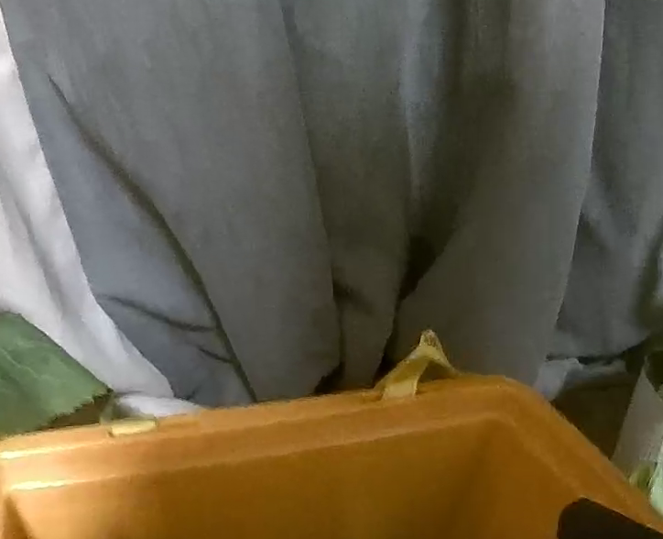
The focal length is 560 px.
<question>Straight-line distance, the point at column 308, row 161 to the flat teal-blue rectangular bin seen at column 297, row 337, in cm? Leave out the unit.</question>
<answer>Not in view</answer>
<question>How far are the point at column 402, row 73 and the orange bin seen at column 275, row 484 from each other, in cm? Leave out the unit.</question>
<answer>22.9</answer>
